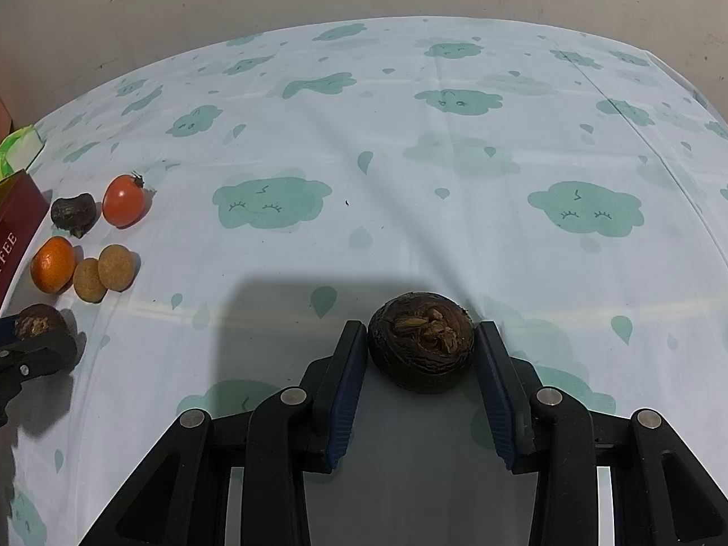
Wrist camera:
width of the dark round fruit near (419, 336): 3.5 centimetres.
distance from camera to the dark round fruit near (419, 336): 10.8 centimetres.
